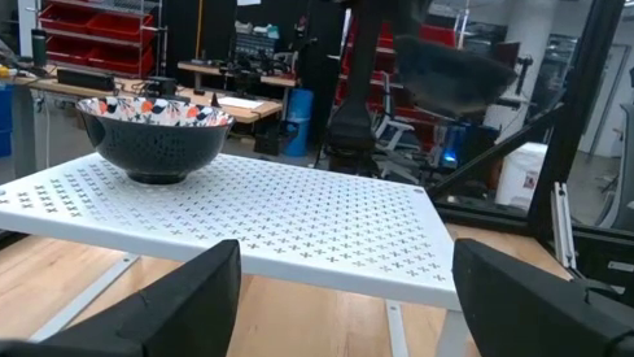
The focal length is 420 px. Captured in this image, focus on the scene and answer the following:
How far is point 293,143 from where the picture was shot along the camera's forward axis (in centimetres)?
340.9

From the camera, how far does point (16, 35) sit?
346.6 centimetres

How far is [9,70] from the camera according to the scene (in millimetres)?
1987

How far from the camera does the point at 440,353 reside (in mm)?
251

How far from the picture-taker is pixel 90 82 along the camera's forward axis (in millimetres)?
1927

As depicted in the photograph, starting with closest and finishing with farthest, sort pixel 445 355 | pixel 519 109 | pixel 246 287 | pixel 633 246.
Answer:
pixel 445 355 → pixel 246 287 → pixel 633 246 → pixel 519 109

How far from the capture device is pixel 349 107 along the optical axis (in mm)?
705

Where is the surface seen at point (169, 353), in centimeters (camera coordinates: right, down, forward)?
(-2.3, 2.7, 6.3)

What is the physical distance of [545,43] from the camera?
3538 millimetres

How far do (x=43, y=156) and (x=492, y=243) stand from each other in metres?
2.640

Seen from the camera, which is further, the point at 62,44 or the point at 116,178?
the point at 62,44

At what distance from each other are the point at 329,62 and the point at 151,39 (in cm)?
152.5

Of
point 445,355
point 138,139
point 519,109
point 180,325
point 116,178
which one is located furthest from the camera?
point 519,109

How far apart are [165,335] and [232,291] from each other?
0.109ft

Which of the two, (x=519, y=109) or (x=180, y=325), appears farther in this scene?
(x=519, y=109)

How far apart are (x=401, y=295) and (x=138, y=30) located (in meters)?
3.842

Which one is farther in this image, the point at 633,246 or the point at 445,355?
the point at 633,246

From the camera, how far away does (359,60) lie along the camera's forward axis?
67.7 cm

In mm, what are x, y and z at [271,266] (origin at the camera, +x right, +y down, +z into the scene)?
(-26, 50, 238)

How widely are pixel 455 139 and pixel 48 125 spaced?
9.496 feet

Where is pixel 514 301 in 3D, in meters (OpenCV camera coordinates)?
(0.038, 0.024, 0.080)

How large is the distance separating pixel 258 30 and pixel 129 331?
3.594 meters

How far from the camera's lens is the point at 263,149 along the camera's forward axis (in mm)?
3061
